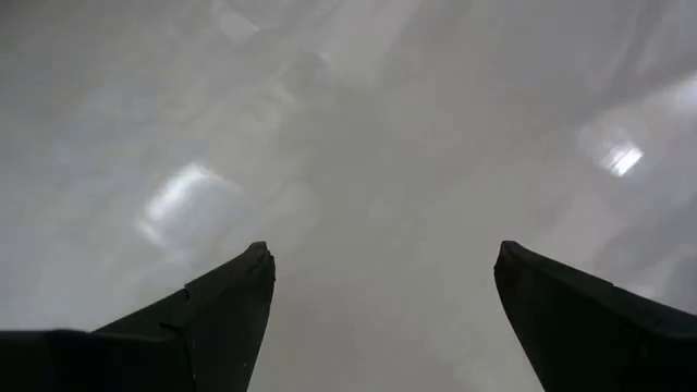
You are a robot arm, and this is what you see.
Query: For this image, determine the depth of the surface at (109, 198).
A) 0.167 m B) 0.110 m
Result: A) 0.167 m
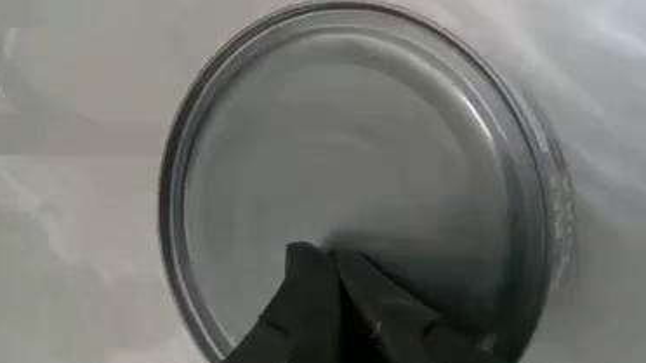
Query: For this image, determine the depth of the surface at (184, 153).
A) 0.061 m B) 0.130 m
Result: B) 0.130 m
